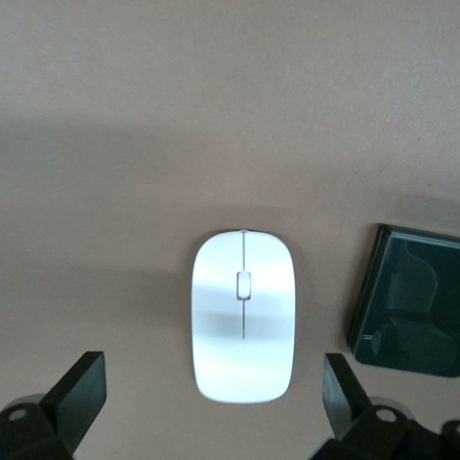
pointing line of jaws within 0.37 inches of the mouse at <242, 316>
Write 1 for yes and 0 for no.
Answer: 0
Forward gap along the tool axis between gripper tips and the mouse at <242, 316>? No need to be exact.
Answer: 4 centimeters.
